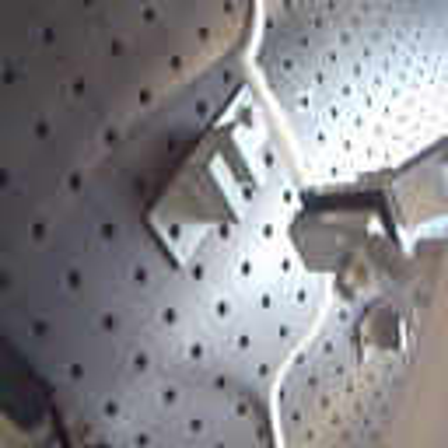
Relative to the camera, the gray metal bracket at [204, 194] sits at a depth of one hundred ninety-two millimetres.
